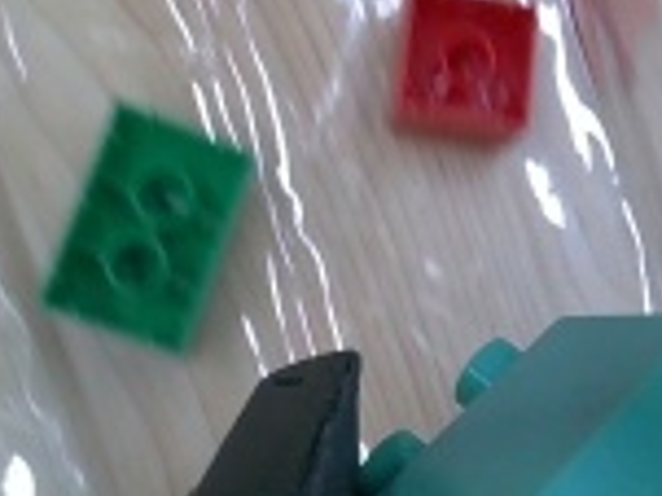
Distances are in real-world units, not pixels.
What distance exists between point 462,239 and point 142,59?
88 mm

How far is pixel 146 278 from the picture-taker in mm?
217

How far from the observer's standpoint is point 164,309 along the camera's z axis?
0.709 ft

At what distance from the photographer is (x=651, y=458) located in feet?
0.257

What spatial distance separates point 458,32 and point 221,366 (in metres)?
0.097

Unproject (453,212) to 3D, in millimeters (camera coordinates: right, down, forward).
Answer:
(32, -9, 243)

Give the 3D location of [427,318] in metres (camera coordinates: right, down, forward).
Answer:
(0.025, 0.018, 0.240)

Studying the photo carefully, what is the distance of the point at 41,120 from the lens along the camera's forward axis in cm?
24.0

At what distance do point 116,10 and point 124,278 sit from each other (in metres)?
0.069

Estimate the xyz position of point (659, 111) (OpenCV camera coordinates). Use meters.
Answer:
(0.088, -0.037, 0.251)

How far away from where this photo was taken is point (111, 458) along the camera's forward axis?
231 millimetres

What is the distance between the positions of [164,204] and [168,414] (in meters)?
0.051

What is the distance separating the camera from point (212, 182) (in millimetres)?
220

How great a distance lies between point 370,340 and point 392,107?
2.31 inches

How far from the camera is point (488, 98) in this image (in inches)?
9.02

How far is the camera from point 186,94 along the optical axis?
24.3cm

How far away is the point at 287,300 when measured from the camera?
238mm

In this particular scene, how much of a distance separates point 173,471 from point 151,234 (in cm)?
5.7
